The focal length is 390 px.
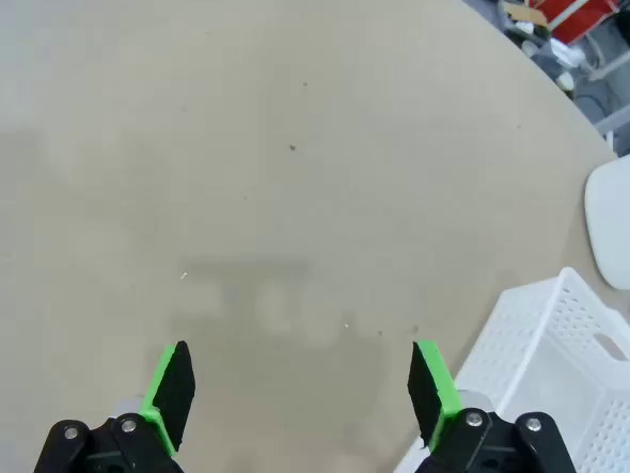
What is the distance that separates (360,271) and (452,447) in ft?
0.61

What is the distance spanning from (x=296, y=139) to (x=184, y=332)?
15.1cm

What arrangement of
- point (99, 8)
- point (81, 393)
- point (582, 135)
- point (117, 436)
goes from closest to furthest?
point (117, 436) → point (81, 393) → point (99, 8) → point (582, 135)

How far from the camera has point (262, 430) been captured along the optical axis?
0.23 metres

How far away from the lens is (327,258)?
0.851 ft

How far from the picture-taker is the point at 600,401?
291 mm

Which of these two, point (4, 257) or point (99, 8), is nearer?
point (4, 257)

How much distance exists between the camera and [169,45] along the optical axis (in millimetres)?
259

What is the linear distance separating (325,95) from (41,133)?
0.711 ft

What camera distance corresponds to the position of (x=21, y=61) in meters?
0.23

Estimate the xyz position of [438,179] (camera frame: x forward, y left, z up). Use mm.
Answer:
(286, -94, 43)

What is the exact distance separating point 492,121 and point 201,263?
266 mm

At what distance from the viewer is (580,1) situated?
1277 mm

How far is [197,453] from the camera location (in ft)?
0.73

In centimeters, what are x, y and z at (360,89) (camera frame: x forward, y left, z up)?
(28.4, -3.5, 11.4)

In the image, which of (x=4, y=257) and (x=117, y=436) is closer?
(x=117, y=436)

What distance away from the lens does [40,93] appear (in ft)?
0.77

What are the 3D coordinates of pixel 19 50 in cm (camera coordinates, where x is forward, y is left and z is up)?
(23.3, 24.9, 15.9)

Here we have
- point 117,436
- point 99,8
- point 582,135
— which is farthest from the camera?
point 582,135

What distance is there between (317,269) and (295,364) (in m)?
0.07

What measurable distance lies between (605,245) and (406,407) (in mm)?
239

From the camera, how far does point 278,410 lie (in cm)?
23.8

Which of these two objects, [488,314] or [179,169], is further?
[488,314]
